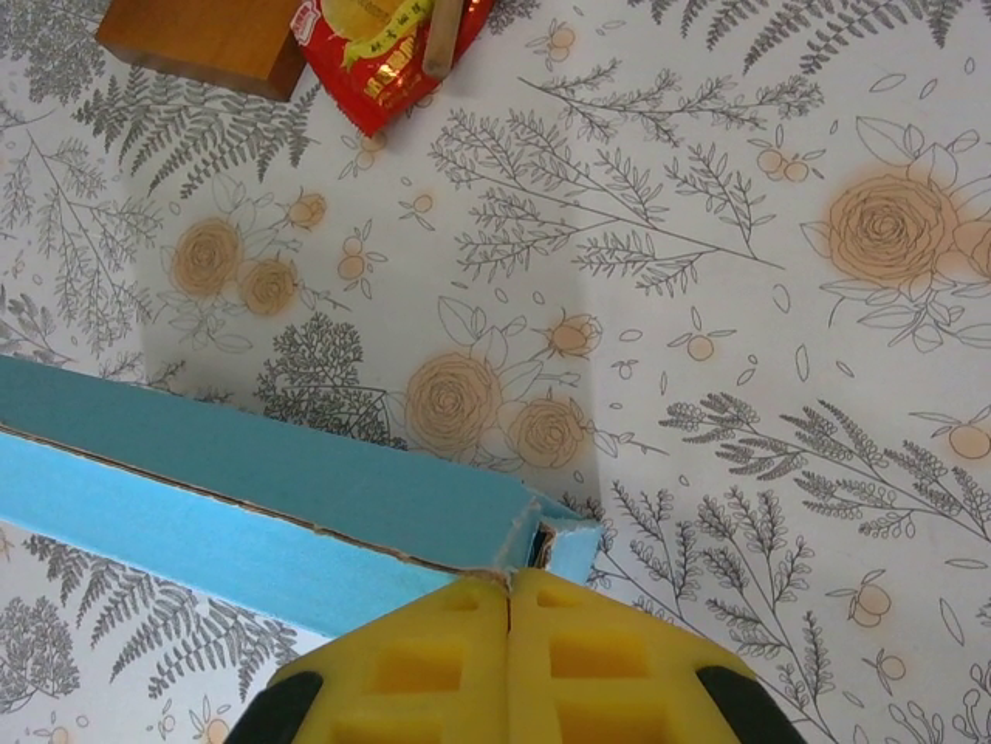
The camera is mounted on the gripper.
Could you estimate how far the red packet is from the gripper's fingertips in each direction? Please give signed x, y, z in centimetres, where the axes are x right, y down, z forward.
(-6.1, -17.8, 16.9)
